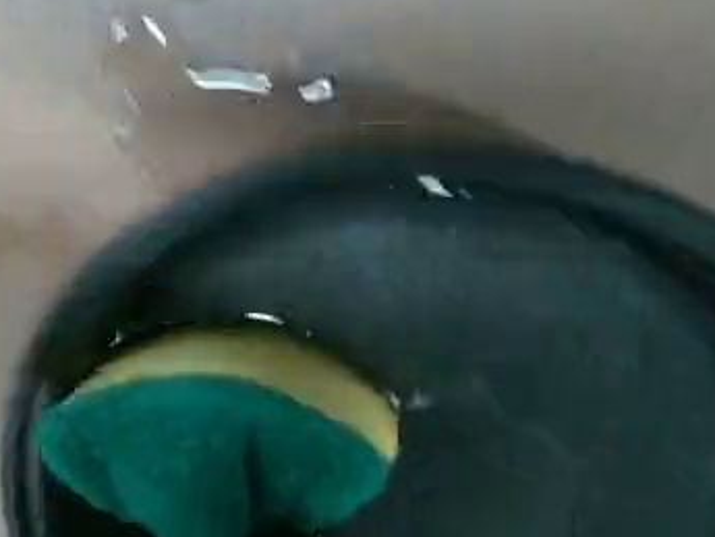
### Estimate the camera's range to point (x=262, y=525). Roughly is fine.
Estimated at 0.14 m.

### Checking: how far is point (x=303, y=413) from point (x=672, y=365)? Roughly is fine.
0.07 m

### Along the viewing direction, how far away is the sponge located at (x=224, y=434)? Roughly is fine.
It's 0.13 m away.

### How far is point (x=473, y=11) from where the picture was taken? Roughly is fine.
Approximately 0.13 m.

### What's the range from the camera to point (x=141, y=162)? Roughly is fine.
0.15 m or so.

